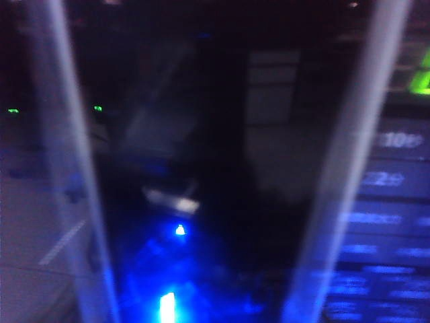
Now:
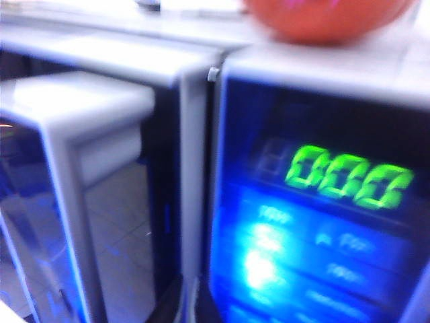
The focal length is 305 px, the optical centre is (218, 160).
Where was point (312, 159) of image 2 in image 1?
out of view
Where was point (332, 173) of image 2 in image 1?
out of view
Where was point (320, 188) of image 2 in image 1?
out of view
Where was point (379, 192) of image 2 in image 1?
out of view
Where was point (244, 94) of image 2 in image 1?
out of view
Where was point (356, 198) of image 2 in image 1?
out of view
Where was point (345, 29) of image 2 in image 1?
out of view
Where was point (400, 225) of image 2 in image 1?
out of view
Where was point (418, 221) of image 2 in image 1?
out of view
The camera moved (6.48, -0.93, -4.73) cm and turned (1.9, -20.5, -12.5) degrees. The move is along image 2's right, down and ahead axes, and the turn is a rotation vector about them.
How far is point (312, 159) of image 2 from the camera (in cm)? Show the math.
Match in image 1: out of view, so can't triangulate
Estimated depth ≈ 9.8 cm
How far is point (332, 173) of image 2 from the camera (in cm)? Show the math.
Match in image 1: out of view, so can't triangulate
Estimated depth ≈ 9.6 cm
